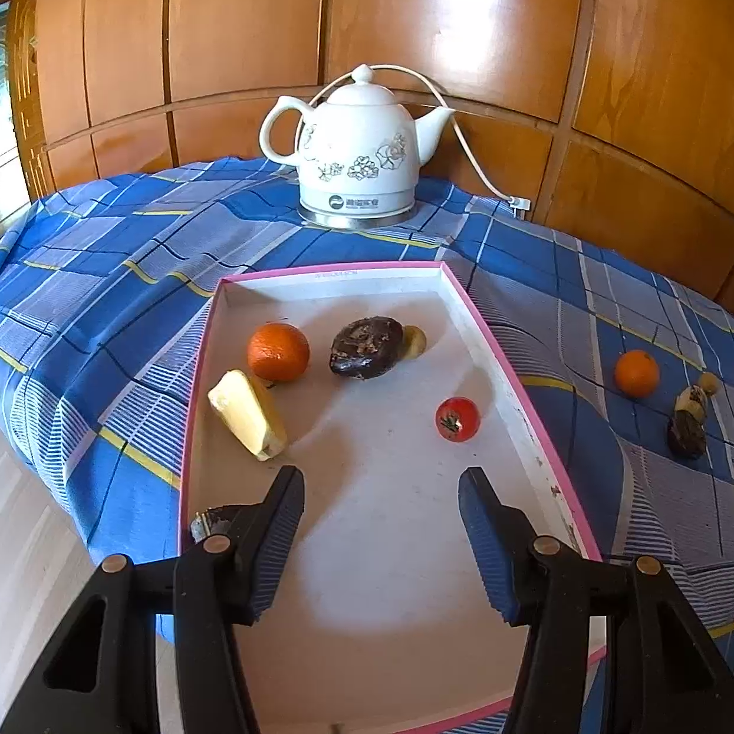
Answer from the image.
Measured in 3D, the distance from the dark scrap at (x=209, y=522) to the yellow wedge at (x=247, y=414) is 61 mm.
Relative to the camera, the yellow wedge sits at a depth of 176 mm.
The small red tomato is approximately 26 mm in width.
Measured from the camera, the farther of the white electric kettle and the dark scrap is the white electric kettle.
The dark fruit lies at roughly 218 mm from the camera.
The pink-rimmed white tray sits 214 mm from the camera.
